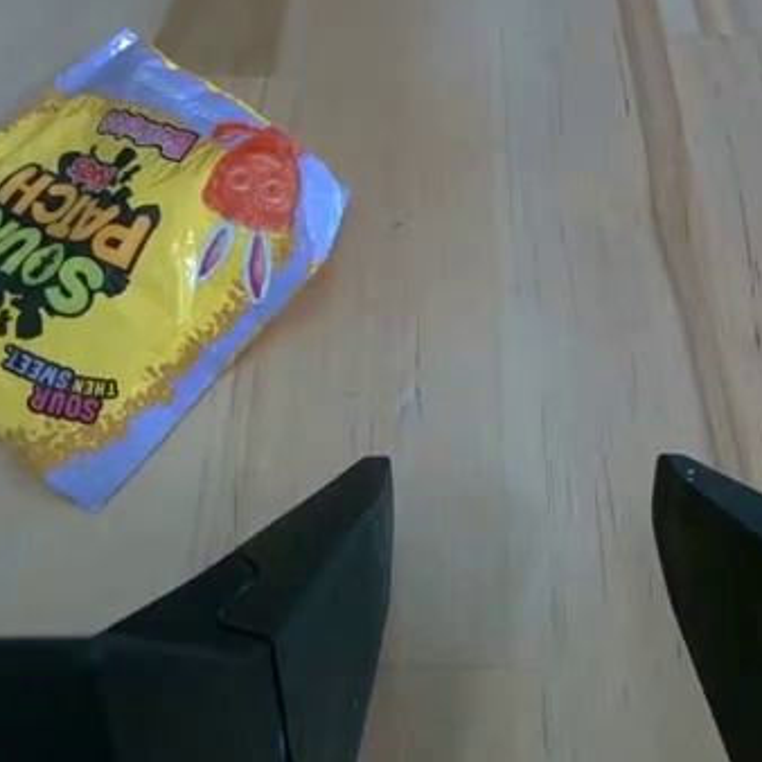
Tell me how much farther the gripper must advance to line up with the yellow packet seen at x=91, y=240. I'd say 31 millimetres.
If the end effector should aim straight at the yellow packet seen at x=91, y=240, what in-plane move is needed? Approximately 76 millimetres left and 31 millimetres up.
